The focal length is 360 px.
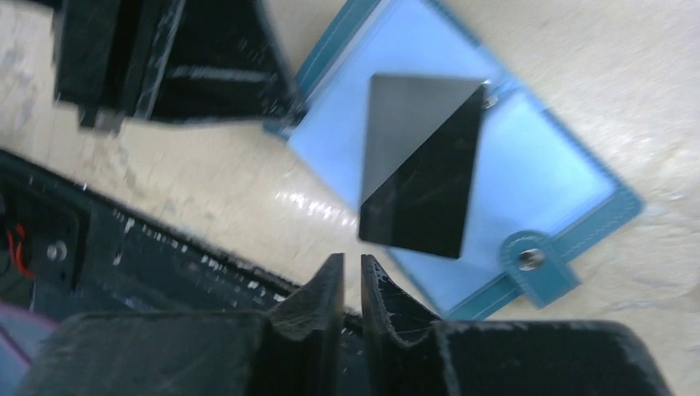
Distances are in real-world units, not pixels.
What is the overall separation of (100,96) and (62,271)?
25.7 centimetres

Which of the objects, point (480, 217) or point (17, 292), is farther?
point (17, 292)

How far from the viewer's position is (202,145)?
0.763 ft

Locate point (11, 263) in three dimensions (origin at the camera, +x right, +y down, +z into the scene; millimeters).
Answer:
(-297, 52, 304)

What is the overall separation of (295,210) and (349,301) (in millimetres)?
63

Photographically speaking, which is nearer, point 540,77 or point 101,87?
point 101,87

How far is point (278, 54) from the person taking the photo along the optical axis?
15.3 cm

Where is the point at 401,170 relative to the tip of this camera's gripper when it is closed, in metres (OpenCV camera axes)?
(0.024, -0.042, 0.028)

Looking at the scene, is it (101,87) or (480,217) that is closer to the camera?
(101,87)

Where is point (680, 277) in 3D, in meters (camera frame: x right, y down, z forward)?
(0.143, 0.033, 0.156)

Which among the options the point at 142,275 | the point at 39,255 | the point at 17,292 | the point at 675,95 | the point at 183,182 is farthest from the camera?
the point at 17,292

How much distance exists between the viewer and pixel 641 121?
152mm

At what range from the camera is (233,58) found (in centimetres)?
14.3

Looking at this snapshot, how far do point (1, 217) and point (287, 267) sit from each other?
0.251m

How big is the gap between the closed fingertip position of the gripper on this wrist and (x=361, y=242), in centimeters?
5.7

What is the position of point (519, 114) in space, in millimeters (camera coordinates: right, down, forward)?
(72, -39, 157)

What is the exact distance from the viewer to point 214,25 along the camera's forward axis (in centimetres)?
13.0

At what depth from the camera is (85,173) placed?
0.274m

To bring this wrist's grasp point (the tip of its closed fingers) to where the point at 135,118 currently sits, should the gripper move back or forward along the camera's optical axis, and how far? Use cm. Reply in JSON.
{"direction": "back", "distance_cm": 2.5}

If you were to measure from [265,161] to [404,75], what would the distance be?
0.324 feet

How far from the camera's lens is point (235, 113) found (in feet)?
0.523

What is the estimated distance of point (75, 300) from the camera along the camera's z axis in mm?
290

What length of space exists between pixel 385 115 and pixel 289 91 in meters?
0.048

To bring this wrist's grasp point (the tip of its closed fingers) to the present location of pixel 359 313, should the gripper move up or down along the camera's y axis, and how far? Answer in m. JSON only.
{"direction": "down", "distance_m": 0.039}

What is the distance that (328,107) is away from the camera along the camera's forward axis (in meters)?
0.184

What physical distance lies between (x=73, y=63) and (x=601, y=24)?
19.5 cm

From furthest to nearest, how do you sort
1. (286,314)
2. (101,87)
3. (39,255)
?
1. (39,255)
2. (101,87)
3. (286,314)
